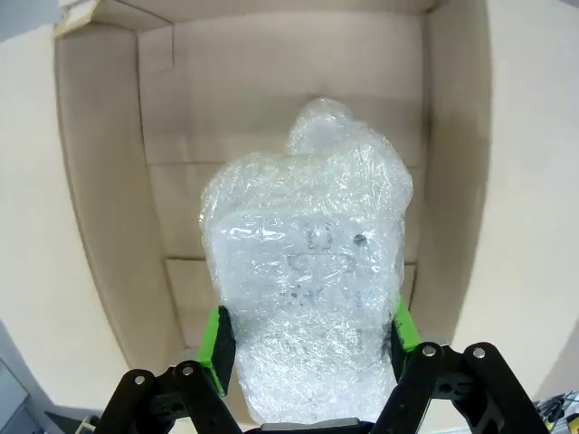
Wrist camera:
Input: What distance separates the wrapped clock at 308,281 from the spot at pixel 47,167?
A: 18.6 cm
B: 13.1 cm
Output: A
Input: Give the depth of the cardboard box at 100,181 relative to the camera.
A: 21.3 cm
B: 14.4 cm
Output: A
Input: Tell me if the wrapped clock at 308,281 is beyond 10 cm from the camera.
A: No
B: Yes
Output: B
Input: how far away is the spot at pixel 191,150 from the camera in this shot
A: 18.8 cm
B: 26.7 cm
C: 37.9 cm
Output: B
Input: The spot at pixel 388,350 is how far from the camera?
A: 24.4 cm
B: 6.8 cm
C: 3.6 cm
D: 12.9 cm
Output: D
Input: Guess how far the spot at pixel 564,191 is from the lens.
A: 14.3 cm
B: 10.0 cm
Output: A
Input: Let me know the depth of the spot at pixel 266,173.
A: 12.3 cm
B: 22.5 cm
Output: A
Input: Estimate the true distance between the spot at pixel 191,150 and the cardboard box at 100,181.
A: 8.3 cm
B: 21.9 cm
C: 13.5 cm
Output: A
